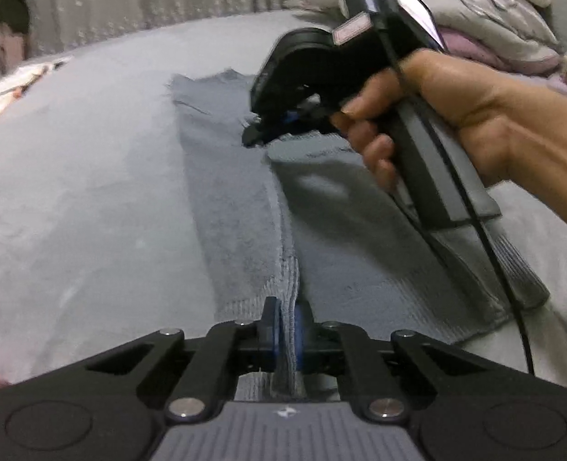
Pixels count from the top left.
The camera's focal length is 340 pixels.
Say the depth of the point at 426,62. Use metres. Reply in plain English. Estimated at 0.162 meters.
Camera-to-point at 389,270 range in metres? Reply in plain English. It's roughly 0.237 meters from the lens.
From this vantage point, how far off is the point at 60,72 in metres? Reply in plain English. Close to 0.899 meters.
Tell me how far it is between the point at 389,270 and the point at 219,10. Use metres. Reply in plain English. About 2.472 meters.
